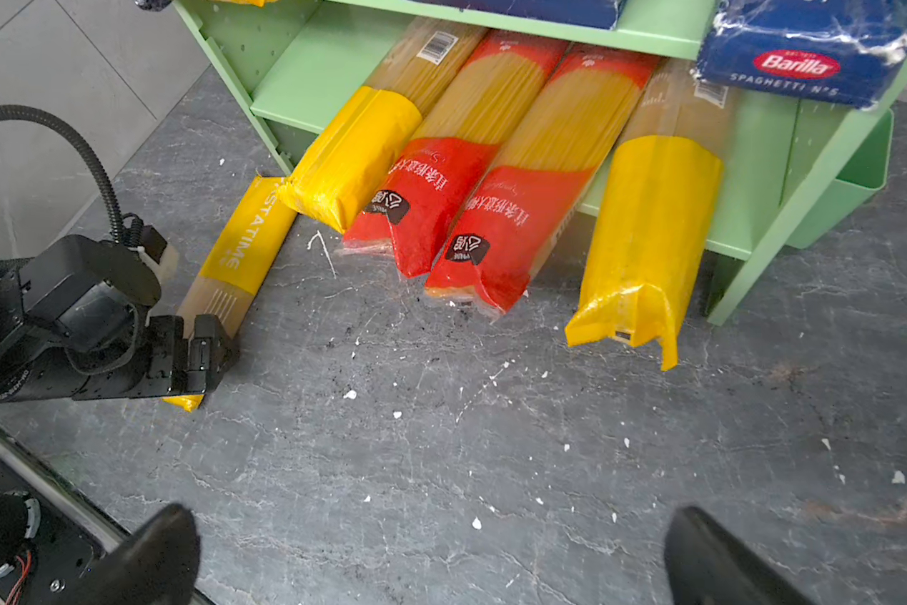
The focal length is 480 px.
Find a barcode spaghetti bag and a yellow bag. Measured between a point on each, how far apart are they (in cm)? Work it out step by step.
Barcode spaghetti bag: pixel (518, 208), depth ≈ 34.5 cm
Yellow bag: pixel (671, 151), depth ≈ 34.7 cm
Gap across the image ≈ 11.7 cm
Depth gap = 34.7 - 34.5 = 0.2 cm
Distance = sqrt(gap across the image^2 + depth gap^2) = sqrt(11.7^2 + 0.2^2) = 11.7 cm
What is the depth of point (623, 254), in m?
0.32
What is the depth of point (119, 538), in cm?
44.9
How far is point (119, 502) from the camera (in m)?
0.46
